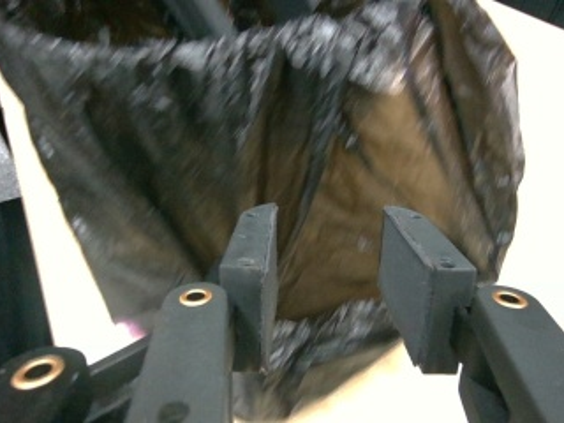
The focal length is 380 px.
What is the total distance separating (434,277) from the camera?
0.072m

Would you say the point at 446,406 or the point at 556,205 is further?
the point at 556,205

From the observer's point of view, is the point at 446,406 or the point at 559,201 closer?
the point at 446,406

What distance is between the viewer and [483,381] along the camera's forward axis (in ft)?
0.216

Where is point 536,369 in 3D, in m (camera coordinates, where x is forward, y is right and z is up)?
(0.052, 0.036, -0.022)

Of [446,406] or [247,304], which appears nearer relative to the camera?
[247,304]

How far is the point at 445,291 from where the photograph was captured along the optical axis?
72 millimetres

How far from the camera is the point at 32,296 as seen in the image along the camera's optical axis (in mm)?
327

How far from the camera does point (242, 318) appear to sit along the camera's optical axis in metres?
0.076

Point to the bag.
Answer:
(311, 177)

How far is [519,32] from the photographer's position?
0.448 metres

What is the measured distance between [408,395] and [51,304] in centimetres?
20.2

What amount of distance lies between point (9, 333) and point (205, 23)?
0.307 meters

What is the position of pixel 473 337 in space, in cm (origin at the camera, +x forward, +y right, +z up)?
(6.8, 3.5, -2.3)

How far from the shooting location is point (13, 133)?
1.058 feet

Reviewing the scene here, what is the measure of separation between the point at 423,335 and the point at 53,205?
272mm

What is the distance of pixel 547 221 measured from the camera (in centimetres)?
26.0

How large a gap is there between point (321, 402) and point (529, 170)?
9.45 inches
